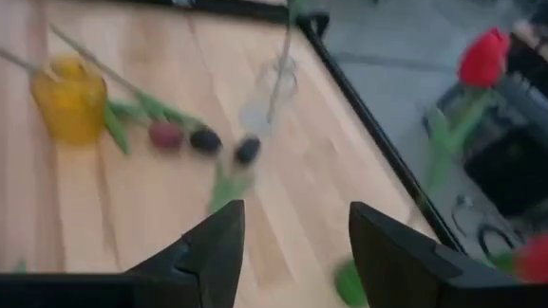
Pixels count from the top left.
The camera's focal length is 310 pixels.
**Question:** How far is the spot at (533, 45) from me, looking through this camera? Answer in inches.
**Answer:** approximately 84.9 inches

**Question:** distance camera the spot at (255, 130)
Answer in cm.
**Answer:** approximately 50.9 centimeters

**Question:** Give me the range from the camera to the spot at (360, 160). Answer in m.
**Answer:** approximately 0.573 meters

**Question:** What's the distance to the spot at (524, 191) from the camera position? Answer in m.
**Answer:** approximately 2.125 meters

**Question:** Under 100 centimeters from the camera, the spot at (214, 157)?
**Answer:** yes

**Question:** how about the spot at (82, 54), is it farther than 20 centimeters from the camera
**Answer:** yes

